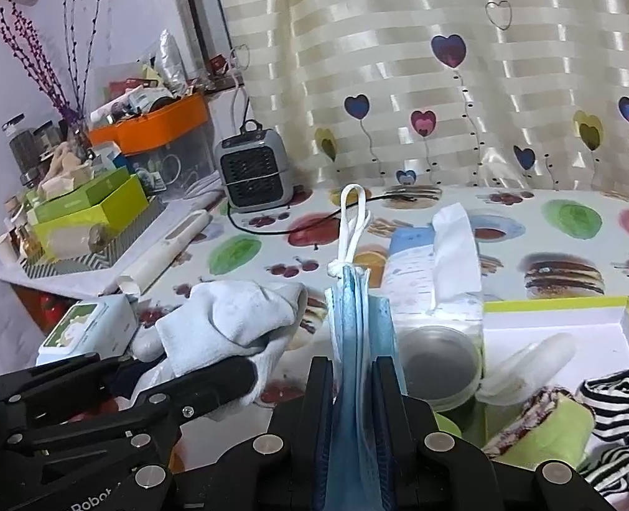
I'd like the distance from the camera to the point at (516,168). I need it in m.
I'd say 0.625 metres.
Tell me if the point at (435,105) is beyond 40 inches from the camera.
no
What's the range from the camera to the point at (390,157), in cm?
The camera is 68.7 centimetres from the point at (390,157).
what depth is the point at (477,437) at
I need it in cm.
About 21.4 centimetres from the camera.
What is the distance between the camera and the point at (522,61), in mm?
The camera is 509 millimetres from the point at (522,61).
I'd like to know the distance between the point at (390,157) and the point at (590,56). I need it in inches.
Roughly 16.5 inches.
